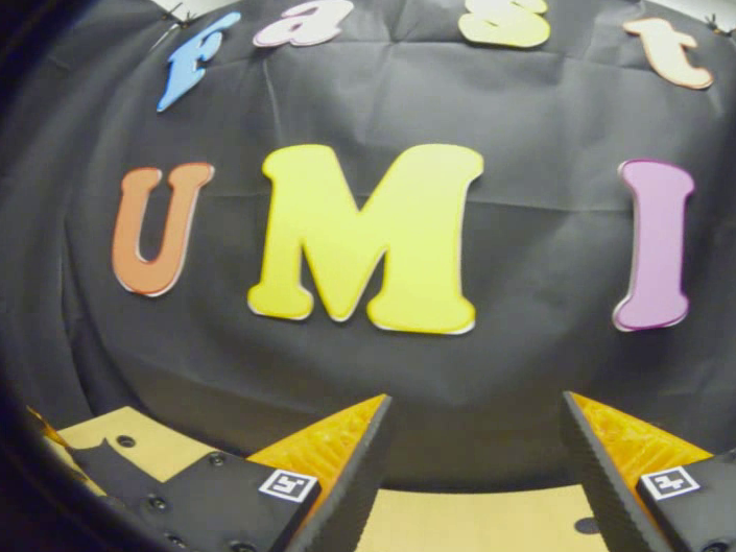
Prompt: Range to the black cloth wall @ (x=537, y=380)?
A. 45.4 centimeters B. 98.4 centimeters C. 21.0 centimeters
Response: A. 45.4 centimeters

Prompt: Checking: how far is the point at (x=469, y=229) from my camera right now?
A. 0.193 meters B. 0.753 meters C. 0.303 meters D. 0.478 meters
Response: D. 0.478 meters

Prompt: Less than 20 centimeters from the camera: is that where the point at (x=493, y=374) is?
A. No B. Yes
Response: A. No

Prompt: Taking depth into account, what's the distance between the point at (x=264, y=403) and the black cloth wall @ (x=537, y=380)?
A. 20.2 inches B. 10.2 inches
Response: A. 20.2 inches

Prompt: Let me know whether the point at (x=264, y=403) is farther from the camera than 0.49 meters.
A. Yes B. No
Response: A. Yes

